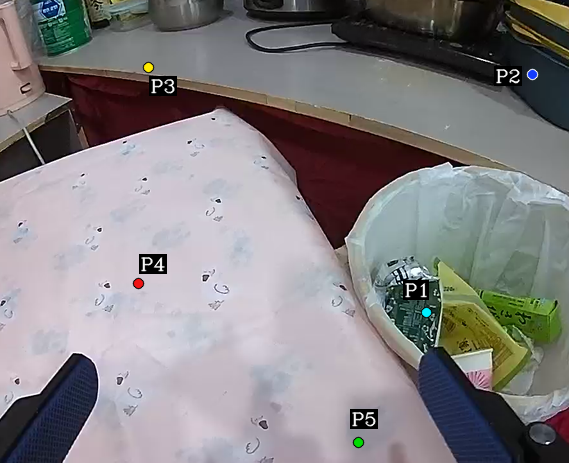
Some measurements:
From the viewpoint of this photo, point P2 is 42.0 centimeters away.
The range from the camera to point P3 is 60.1 centimeters.
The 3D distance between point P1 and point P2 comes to 35.4 centimeters.
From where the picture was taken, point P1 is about 34.5 centimeters away.
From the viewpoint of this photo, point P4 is 30.6 centimeters away.
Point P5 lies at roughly 20.6 centimeters from the camera.
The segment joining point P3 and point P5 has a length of 62.6 centimeters.
